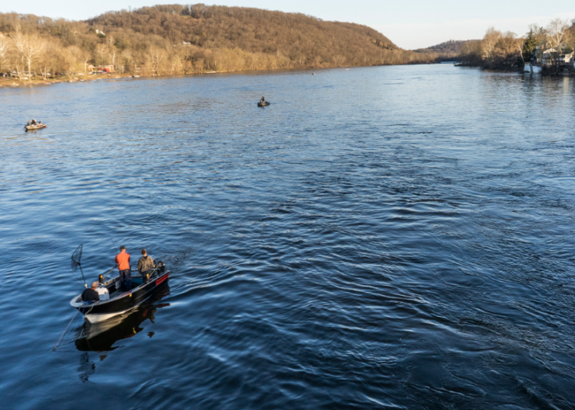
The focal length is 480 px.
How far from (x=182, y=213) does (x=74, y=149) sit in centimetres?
2797

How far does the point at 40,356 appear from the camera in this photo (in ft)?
51.9

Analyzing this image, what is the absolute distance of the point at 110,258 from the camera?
22.5 meters

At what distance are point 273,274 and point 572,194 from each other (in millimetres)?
19107

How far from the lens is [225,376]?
1407 centimetres

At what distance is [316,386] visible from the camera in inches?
525

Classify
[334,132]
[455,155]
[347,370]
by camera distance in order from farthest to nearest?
[334,132], [455,155], [347,370]

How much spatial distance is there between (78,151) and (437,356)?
45025 millimetres

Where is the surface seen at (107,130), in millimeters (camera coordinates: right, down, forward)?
(-22792, -9545, 62863)

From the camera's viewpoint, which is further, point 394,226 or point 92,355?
point 394,226

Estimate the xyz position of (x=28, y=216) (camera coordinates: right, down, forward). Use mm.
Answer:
(-15357, 661, 29727)

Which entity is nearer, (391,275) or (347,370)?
(347,370)

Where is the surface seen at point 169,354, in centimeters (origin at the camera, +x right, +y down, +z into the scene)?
(-363, 464, 1533)

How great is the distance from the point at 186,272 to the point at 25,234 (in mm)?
11428

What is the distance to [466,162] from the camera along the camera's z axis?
3667cm

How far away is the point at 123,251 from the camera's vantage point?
18256 millimetres

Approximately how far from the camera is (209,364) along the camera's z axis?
14.7m

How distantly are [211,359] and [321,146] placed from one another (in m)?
33.5

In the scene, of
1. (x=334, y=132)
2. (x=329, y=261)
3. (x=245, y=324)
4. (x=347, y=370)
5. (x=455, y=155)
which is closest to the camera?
(x=347, y=370)

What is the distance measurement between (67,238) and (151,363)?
43.6 feet

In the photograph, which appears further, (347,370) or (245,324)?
(245,324)

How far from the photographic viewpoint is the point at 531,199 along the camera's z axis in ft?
88.7

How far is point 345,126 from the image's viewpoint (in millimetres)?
58722
